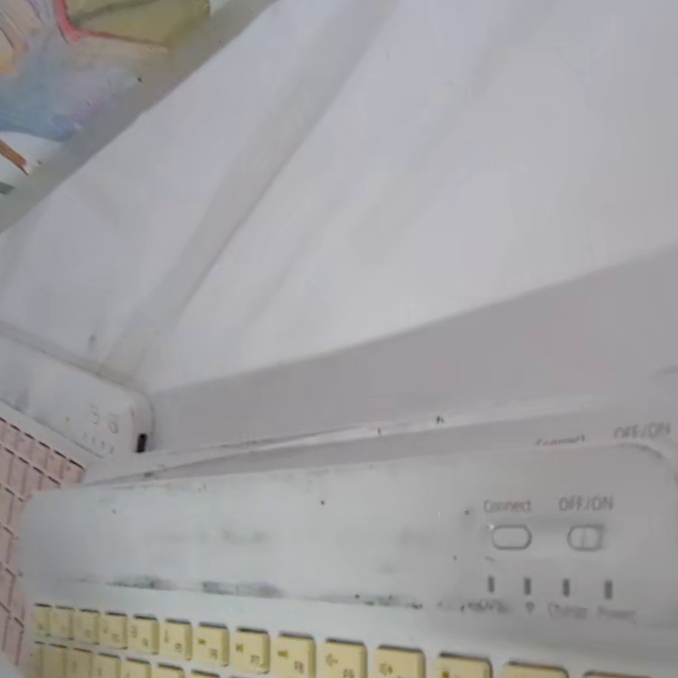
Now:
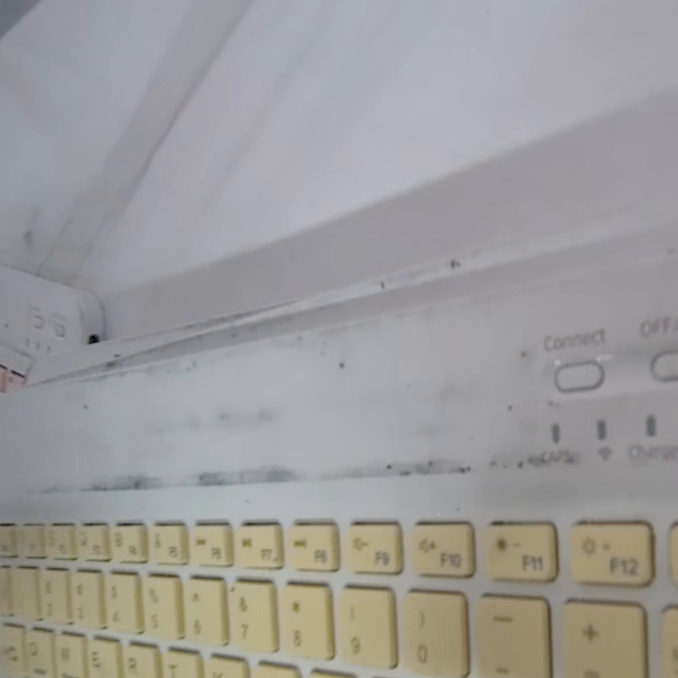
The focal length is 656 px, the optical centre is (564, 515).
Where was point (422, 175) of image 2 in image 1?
[435, 316]
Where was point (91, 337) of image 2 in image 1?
[140, 437]
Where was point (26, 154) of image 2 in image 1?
[96, 268]
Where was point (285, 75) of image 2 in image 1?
[321, 219]
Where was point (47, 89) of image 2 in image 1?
[117, 213]
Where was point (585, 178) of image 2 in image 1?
[576, 330]
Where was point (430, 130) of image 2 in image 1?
[443, 277]
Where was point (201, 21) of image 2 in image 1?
[252, 167]
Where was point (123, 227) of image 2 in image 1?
[175, 339]
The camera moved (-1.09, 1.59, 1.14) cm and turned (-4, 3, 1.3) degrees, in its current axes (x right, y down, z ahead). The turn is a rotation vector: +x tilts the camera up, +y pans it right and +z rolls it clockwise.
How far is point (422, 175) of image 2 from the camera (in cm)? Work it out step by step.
Match in image 1: (435, 316)
Lens distortion: small, but non-square pixels can throw off triangulation
Depth ≈ 16.1 cm
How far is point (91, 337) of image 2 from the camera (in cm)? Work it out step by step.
Match in image 1: (140, 437)
Lens distortion: small, but non-square pixels can throw off triangulation
Depth ≈ 22.9 cm
